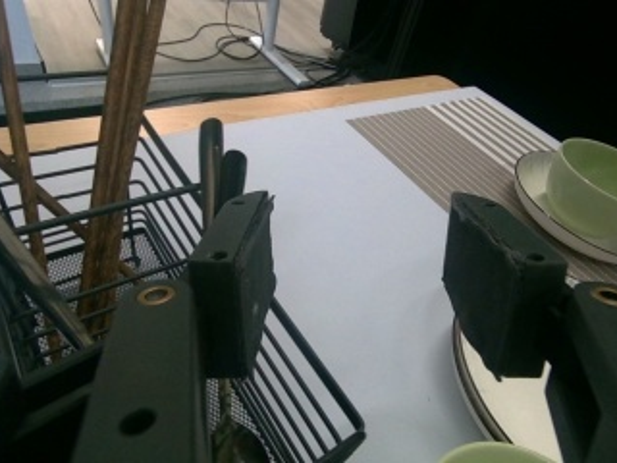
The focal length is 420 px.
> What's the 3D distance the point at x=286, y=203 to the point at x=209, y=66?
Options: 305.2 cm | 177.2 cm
177.2 cm
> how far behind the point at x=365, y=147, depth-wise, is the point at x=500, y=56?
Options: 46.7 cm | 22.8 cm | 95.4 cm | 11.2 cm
95.4 cm
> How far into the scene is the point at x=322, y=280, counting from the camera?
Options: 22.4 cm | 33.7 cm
33.7 cm
